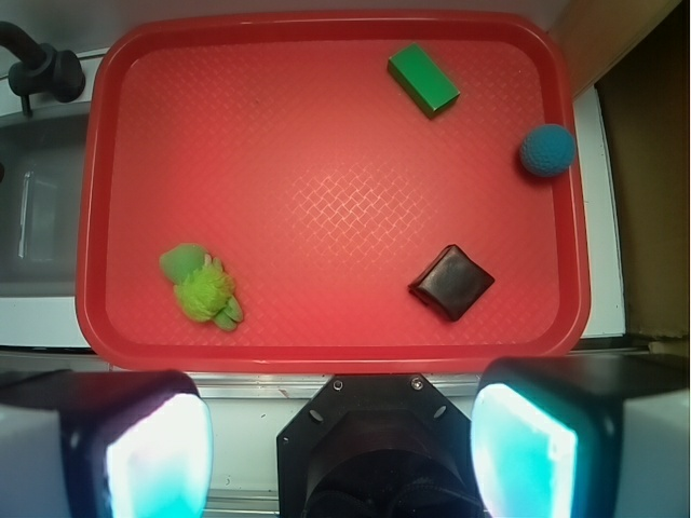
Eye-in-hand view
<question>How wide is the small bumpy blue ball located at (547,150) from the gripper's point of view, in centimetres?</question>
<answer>4.2 centimetres</answer>
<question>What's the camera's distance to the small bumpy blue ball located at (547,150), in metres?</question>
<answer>0.278 metres</answer>
